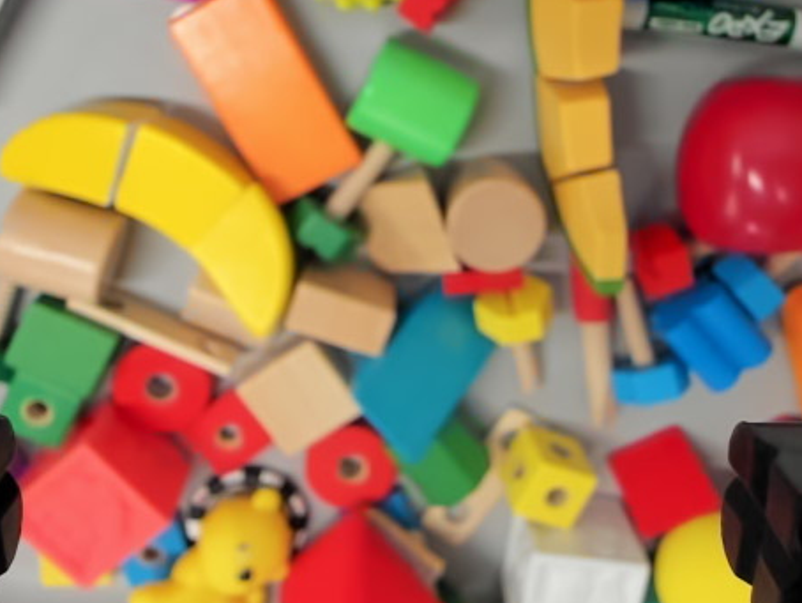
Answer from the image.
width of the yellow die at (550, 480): 4.5 centimetres
